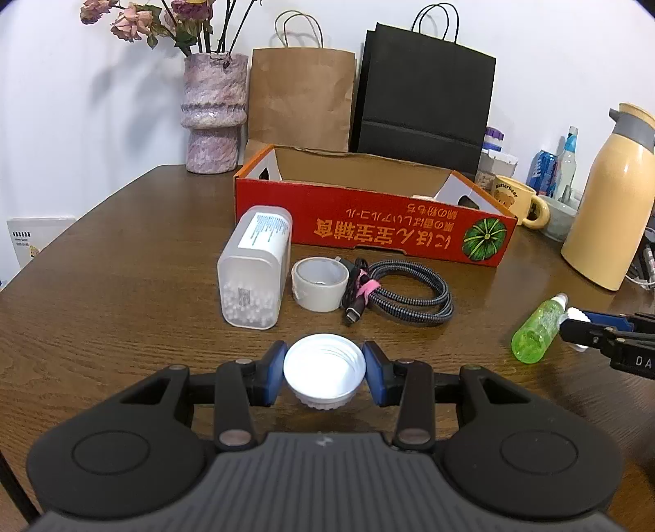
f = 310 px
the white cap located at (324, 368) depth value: 13 centimetres.
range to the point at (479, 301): 28 centimetres.
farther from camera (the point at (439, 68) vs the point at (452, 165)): The point at (452, 165).
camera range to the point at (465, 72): 44 centimetres.
